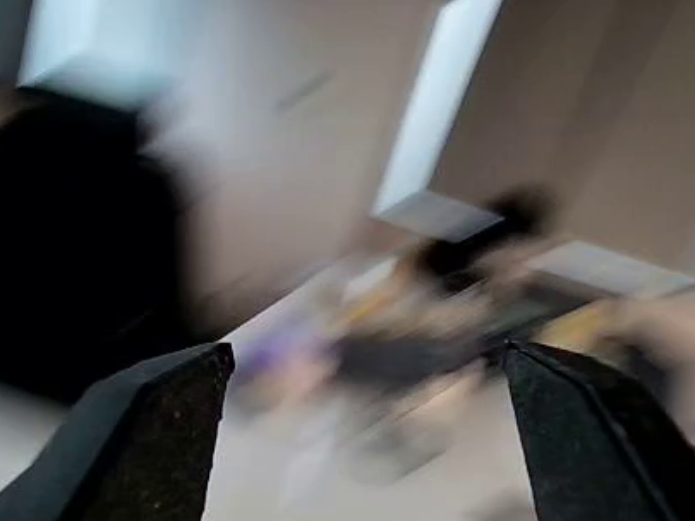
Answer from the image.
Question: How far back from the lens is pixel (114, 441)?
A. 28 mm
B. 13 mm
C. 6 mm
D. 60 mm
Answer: D

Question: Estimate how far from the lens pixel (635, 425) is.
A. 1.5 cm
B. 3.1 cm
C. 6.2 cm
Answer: C

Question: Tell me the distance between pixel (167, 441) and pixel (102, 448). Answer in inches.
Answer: 0.5 in

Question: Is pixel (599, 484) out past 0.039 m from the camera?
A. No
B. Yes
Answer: B

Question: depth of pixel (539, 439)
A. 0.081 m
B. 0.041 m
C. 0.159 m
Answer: A

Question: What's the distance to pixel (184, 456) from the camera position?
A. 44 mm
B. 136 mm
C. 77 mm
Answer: C

